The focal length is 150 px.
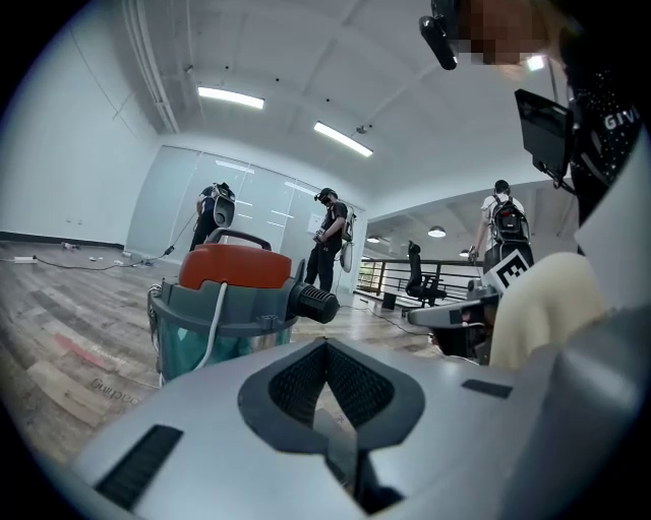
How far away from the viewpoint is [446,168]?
234.7cm

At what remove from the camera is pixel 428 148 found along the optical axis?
2696mm

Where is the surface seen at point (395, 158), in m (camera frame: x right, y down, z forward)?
(1.921, -2.771, 3.475)

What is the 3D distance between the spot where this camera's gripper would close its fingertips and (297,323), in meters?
1.191

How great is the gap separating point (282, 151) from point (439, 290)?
171.47 inches

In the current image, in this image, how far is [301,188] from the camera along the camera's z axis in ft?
11.484

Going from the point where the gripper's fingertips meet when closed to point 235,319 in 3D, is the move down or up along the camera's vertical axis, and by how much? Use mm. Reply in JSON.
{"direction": "down", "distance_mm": 33}

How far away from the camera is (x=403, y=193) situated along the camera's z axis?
3343 mm

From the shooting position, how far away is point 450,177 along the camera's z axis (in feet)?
7.476

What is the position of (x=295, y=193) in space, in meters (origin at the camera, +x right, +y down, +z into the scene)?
(-0.682, -1.615, 3.441)

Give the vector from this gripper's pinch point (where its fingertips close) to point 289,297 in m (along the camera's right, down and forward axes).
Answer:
(-0.069, 0.011, 0.152)

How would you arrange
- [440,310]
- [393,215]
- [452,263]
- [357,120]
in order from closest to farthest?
[440,310]
[452,263]
[357,120]
[393,215]

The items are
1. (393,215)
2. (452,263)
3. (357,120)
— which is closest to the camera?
(452,263)

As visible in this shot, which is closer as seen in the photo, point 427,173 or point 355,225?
point 427,173

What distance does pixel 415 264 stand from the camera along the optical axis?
221.6 cm

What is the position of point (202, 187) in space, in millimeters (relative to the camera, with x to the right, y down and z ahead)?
(-2567, -1567, 2561)

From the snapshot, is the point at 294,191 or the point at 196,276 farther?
the point at 294,191

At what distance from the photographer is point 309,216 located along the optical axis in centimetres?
362.0

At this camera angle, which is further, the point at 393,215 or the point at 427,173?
the point at 393,215

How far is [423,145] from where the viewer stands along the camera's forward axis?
9.208 ft

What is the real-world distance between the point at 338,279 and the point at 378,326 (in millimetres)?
2606

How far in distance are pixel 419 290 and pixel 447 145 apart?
125.20 inches

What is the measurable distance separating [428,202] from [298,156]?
323.6 cm

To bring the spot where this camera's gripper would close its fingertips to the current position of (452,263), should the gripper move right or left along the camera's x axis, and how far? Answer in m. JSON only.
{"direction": "right", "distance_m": 2.234}

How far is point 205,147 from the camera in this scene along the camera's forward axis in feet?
8.089

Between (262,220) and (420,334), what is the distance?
3376 mm

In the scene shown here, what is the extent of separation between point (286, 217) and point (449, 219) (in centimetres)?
441.4
